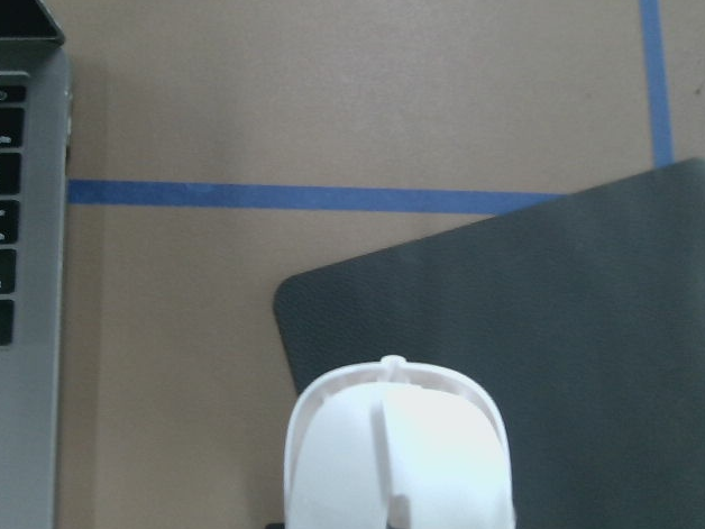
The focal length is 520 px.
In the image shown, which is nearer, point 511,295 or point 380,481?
point 380,481

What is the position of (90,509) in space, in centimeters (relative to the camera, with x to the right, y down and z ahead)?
(-9.6, 8.9, 18.8)

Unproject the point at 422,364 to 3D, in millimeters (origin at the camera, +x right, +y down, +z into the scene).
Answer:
(28, 40, 206)

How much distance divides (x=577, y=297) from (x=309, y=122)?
0.135m

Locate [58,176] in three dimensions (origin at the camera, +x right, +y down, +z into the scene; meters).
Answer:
(-0.113, -0.034, 0.201)

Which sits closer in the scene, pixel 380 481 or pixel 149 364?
pixel 380 481

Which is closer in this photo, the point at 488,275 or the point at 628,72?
the point at 488,275

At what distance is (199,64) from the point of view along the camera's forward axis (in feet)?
0.722

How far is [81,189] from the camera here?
20.6cm

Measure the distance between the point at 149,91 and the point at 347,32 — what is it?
8.8 cm

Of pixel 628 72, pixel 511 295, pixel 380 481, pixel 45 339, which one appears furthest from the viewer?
pixel 628 72

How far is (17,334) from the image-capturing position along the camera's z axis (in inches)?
7.47

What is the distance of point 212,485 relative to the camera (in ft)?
0.638

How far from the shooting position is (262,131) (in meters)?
0.218

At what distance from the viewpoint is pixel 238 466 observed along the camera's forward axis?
0.197 metres

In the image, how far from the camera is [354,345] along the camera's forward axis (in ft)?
0.679

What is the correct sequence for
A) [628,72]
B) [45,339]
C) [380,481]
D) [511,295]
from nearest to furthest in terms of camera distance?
1. [380,481]
2. [45,339]
3. [511,295]
4. [628,72]

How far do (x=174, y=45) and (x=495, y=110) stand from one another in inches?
5.56

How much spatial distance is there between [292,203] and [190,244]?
44 millimetres

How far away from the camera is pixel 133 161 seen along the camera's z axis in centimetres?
21.1

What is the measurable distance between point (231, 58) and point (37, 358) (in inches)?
5.56

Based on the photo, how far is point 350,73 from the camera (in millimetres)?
227

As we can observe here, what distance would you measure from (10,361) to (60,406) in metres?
0.024
